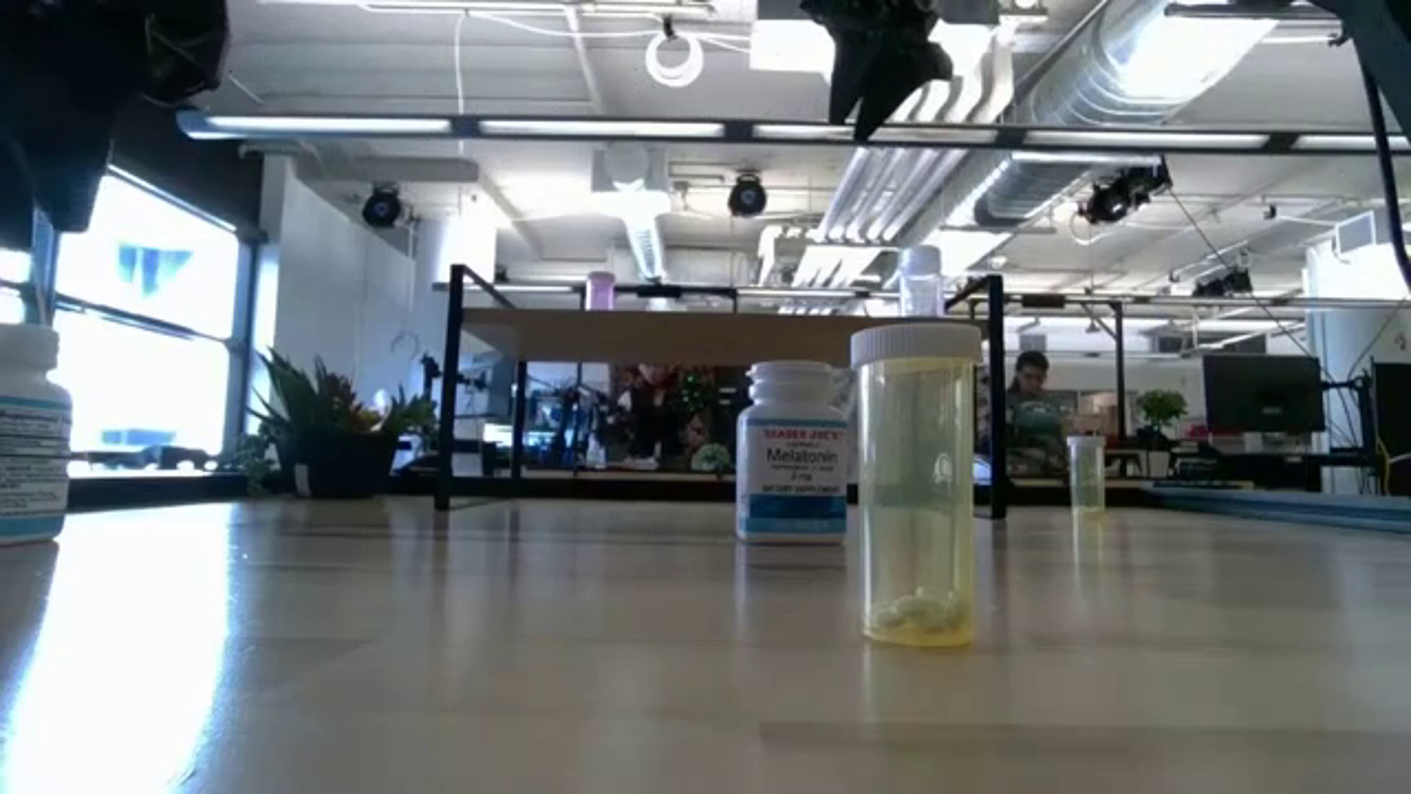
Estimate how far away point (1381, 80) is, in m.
0.432
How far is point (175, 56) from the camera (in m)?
0.343
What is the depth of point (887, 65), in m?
0.595
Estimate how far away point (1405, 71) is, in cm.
41.0
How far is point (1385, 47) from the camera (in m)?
0.418
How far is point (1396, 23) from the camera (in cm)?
40.8
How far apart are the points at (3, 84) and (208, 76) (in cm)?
9.8
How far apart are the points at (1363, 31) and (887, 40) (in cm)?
28.2
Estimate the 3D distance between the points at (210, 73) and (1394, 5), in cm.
63.9
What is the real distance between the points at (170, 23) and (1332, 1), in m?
0.634
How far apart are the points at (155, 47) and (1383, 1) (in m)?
0.653
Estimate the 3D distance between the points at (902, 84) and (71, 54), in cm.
52.4
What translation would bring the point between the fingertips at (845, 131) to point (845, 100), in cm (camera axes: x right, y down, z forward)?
-0.6, -1.2, -3.1
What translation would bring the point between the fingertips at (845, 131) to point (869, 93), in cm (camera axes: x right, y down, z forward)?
2.3, -3.6, 1.3
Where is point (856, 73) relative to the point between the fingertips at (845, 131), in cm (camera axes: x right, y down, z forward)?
0.0, -2.8, -4.3
